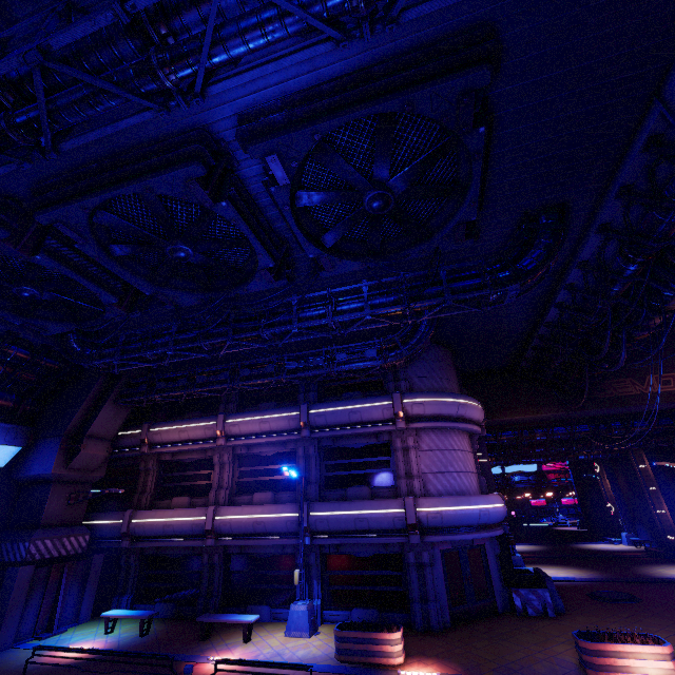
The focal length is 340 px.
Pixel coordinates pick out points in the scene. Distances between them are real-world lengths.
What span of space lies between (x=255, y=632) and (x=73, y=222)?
1632 cm

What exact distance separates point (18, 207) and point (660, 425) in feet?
117

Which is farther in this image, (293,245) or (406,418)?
(406,418)

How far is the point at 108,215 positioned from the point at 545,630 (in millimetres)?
20261

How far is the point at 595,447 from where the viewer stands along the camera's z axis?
82.0 ft

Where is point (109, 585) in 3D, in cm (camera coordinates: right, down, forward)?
(-1217, 1324, 1798)

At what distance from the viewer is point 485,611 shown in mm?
14508

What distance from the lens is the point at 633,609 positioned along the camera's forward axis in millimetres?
14508

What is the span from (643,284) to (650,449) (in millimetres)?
23708

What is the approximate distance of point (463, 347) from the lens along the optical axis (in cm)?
2028

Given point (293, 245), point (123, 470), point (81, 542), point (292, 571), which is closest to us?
point (293, 245)

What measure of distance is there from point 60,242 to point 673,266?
19.5 metres

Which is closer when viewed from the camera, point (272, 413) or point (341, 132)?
point (341, 132)

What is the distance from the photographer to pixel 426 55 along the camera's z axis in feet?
21.3

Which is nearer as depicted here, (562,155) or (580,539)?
(562,155)

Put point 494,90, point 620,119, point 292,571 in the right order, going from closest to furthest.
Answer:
point 494,90 → point 620,119 → point 292,571

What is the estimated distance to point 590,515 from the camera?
4200 cm

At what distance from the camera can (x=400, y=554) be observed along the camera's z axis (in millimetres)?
14875

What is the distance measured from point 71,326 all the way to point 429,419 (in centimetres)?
1609

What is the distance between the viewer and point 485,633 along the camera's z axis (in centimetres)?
1268

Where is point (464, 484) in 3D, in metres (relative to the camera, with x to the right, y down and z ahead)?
(5.98, 6.92, 15.88)

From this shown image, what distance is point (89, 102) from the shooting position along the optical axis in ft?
14.5

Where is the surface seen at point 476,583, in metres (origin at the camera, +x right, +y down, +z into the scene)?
(6.11, 10.85, 14.87)
